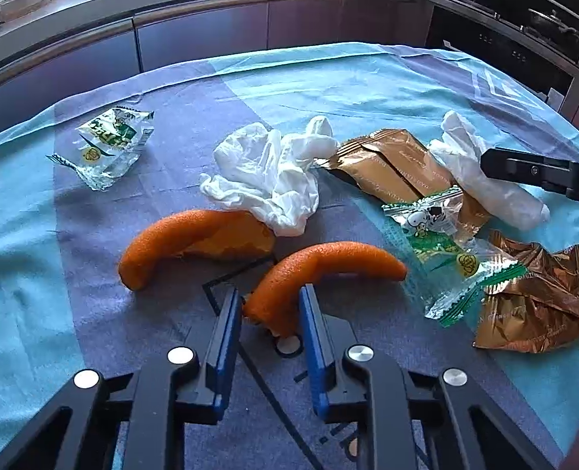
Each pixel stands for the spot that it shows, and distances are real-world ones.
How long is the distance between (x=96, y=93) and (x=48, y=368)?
25.7 centimetres

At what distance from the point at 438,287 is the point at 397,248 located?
0.033 m

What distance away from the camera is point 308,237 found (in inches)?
6.65

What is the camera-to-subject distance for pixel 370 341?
134 mm

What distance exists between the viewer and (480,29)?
99.7 centimetres

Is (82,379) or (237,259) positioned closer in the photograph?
(82,379)

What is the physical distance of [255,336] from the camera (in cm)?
13.0

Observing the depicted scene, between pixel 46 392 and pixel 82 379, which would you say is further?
pixel 46 392

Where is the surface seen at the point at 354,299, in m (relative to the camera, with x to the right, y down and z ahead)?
(0.031, 0.031, 0.146)

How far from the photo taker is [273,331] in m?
0.127

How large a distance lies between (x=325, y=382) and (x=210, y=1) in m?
0.677

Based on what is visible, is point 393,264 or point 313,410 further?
point 393,264

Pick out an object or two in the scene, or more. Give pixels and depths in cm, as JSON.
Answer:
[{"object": "curved orange peel strip", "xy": [317, 274], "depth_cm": 13.2}]

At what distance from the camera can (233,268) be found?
0.151 metres

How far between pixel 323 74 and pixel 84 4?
41.2 cm

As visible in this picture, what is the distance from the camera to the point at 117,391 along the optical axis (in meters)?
0.067

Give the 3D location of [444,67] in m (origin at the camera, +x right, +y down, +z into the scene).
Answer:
(0.250, -0.258, 0.399)

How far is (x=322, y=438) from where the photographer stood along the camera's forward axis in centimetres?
10.5
